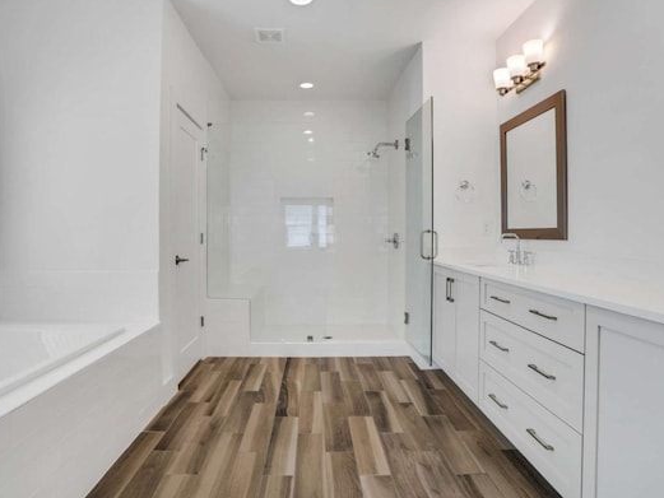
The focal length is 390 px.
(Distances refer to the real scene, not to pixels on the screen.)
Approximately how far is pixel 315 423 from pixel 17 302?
2.01 m

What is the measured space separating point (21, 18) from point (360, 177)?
323cm

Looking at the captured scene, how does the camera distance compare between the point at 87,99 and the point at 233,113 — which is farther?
the point at 233,113

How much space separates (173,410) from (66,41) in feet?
7.96

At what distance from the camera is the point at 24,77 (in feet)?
7.58

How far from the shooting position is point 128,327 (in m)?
2.24

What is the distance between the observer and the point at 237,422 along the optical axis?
2.30 metres

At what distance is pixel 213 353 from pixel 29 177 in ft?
6.64

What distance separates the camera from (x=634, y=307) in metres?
1.25

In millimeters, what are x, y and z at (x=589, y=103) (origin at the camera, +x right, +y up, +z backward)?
(1417, 804, -2201)

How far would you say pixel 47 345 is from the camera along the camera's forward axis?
2.11 meters

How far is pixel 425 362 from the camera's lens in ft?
10.6

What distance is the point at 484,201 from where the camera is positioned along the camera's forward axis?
10.5 feet

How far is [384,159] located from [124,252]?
3017 mm

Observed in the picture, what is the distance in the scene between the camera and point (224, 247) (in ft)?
13.4

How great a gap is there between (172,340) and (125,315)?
404 millimetres

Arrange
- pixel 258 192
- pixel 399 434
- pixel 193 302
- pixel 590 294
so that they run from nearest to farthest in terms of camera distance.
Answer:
1. pixel 590 294
2. pixel 399 434
3. pixel 193 302
4. pixel 258 192

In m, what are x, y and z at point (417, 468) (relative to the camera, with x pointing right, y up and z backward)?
(0.40, -1.03, -1.88)

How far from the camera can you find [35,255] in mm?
2352

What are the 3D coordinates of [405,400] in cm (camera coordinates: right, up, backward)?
(49, -101, -265)

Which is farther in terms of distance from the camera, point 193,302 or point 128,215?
point 193,302

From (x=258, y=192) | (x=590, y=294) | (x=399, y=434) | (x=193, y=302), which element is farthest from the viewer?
(x=258, y=192)

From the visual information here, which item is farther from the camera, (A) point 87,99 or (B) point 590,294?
(A) point 87,99
